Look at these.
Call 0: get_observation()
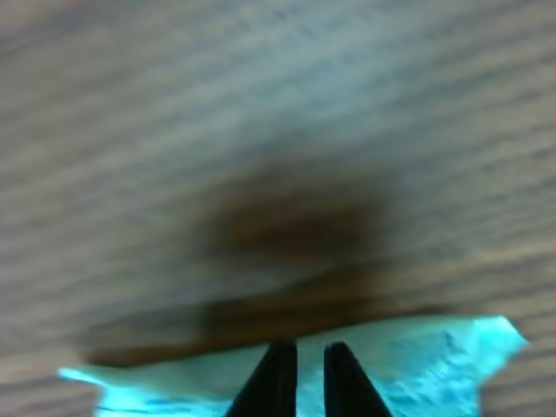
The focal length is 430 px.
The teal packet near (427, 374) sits 12.8 cm from the camera.
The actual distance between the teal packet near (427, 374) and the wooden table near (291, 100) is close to 9.3 cm.
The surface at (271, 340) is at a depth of 13.6 cm.
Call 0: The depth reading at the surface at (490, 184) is 12.7 cm.
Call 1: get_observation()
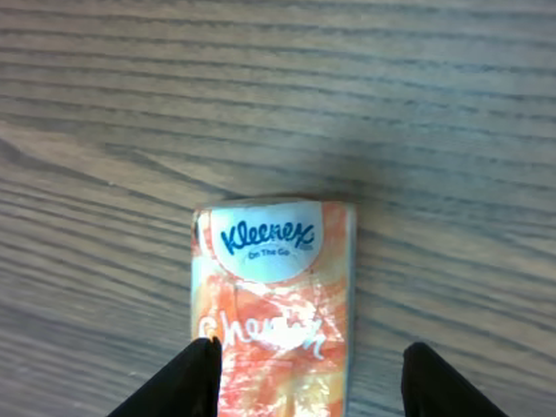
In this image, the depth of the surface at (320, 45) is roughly 15.7 cm.
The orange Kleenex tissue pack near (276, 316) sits 13.7 cm from the camera.
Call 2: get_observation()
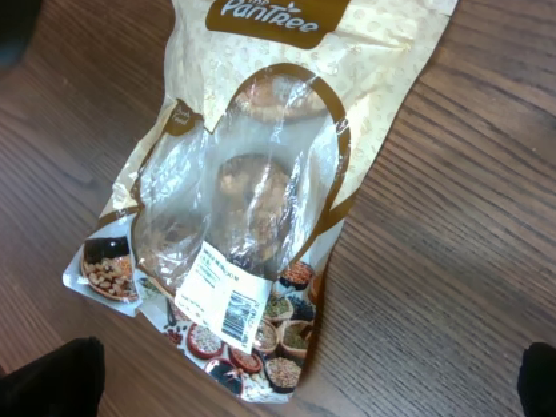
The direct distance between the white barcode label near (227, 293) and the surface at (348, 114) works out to 10.1 cm.
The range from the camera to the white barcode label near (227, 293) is 20.8 cm.
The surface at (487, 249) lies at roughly 17.3 cm from the camera.
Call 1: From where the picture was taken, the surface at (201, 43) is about 16.5 cm away.
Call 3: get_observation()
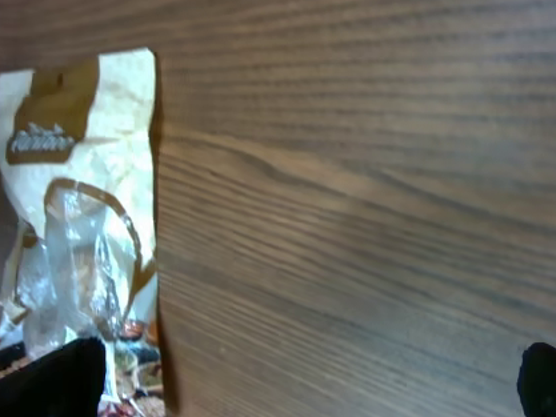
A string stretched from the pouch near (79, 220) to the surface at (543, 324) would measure 24.0 cm.
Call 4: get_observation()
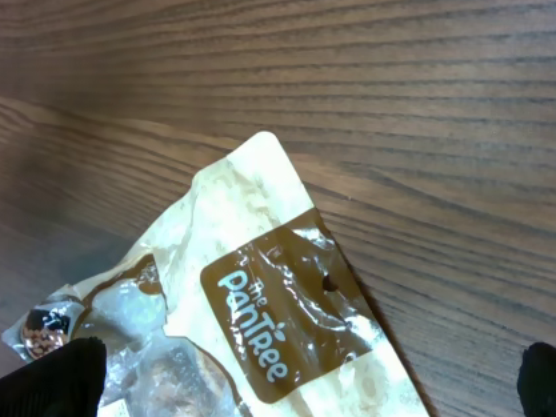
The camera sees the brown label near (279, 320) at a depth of 20.6 cm.
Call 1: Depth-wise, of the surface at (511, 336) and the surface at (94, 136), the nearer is the surface at (511, 336).
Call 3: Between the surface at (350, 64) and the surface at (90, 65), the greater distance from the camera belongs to the surface at (90, 65).
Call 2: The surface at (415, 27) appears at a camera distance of 17.6 cm.
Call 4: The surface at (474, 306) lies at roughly 16.6 cm from the camera.
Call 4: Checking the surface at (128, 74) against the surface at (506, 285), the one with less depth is the surface at (506, 285).
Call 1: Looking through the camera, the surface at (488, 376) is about 15.2 cm away.
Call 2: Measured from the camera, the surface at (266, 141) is 20.6 cm away.
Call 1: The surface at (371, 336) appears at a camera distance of 15.9 cm.
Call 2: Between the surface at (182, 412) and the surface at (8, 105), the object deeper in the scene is the surface at (8, 105).
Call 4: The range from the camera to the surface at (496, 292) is 16.0 cm.
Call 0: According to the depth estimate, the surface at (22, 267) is 14.1 cm from the camera.
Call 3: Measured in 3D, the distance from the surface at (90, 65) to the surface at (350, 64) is 16.3 cm.
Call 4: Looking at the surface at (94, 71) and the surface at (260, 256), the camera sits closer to the surface at (260, 256).
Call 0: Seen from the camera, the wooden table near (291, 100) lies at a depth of 13.0 cm.
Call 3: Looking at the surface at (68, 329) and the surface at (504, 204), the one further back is the surface at (68, 329).
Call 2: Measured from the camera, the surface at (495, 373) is 17.2 cm away.
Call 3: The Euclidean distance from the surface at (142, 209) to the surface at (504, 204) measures 18.7 cm.
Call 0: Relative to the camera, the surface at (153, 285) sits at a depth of 13.8 cm.
